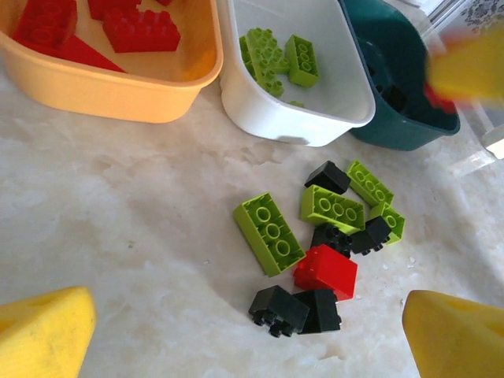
Prompt: If y grows downward from the top of the photo, does the red lego near x=134, y=31 have a bigger y than the long lime brick near x=266, y=231?
Response: no

Prompt: Which side of the long lime brick near x=266, y=231 would I tap, right or left as seen in the image, to move it closer to the red lego near x=134, y=31?
Response: right

Prompt: For a person facing the camera, which one is on their right, the long lime brick near x=266, y=231 or the red lego near x=134, y=31?
Response: the red lego

Prompt: Seen through the back of a slide of this image, which side holds the white tray near x=340, y=101, left or right?
Response: left

Prompt: If something struck the white tray near x=340, y=101 on its right as seen in the photo, would the white tray near x=340, y=101 move toward the middle or the edge of the frame?
Response: the middle

Prompt: Scanning this photo from bottom to top, which of the red lego near x=134, y=31 or the long lime brick near x=266, y=231 do you reach last?
Response: the red lego

